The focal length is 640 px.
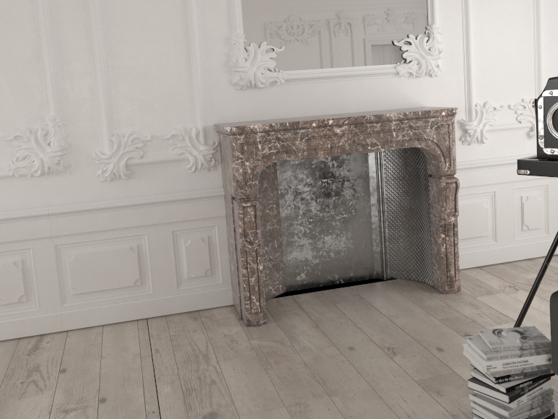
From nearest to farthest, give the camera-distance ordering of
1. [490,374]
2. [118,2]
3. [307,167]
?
[490,374], [118,2], [307,167]

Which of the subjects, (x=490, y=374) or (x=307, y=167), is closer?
(x=490, y=374)

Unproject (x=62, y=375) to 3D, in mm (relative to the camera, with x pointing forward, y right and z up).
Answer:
(3520, -1162, -886)

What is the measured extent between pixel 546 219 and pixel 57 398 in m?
3.70

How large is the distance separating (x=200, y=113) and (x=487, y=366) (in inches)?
94.7

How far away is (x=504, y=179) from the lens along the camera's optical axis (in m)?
4.77

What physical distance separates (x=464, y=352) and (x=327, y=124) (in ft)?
5.48

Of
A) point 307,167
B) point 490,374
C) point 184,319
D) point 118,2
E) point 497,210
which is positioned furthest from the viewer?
point 497,210

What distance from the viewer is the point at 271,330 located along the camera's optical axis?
3917mm

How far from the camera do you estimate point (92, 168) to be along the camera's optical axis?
160 inches

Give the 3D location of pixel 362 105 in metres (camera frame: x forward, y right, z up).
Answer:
(4.42, 0.59, 0.73)

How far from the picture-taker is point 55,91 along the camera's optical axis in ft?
12.8

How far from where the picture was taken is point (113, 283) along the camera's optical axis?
13.7 ft

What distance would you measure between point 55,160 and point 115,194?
0.42 meters

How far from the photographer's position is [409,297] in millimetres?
4295

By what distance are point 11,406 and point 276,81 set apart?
244 centimetres

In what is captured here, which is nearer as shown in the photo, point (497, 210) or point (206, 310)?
point (206, 310)

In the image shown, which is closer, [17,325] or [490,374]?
[490,374]

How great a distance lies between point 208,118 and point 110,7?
0.92 m

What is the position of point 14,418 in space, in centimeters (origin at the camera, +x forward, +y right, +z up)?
(309, -124, -98)

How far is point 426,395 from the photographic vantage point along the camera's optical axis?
9.80 feet

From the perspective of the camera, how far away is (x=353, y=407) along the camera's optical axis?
2.94 metres

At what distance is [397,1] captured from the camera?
4.36 m
